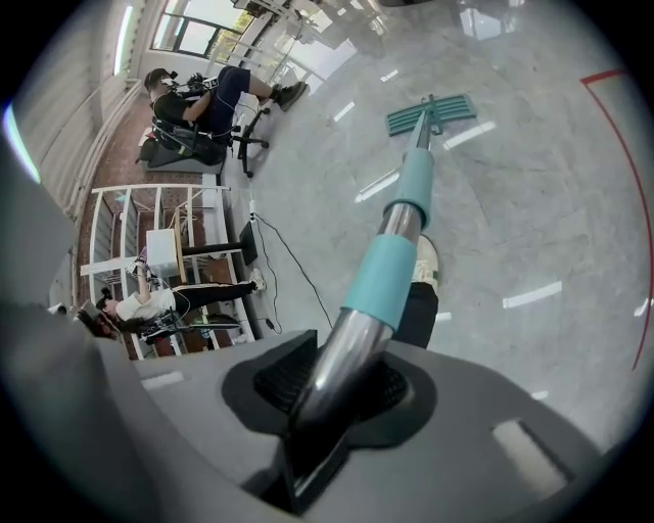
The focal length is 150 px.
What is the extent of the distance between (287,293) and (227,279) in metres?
0.977

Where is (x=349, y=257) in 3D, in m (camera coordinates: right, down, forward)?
(0.085, -0.004, 0.702)

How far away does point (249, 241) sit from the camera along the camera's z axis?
142.3 cm

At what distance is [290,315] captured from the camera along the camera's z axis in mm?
1131

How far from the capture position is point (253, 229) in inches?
54.26

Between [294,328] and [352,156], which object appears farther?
[294,328]

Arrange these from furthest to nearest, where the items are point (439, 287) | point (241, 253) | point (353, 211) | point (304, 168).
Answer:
point (241, 253) > point (304, 168) > point (353, 211) > point (439, 287)

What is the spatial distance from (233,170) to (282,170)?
4.594ft

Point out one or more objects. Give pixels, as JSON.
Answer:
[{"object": "teal sleeve", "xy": [383, 281]}]

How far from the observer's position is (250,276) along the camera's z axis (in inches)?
58.70

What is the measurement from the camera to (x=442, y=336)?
461mm

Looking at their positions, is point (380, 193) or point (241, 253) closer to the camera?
point (380, 193)

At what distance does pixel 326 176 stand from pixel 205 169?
2773mm

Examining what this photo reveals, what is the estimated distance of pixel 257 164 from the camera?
47.98 inches

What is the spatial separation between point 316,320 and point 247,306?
1377mm

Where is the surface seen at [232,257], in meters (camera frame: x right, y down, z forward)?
(-1.409, -0.013, 1.954)

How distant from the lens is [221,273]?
4.987 feet

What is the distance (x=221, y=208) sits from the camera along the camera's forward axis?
1.768 metres
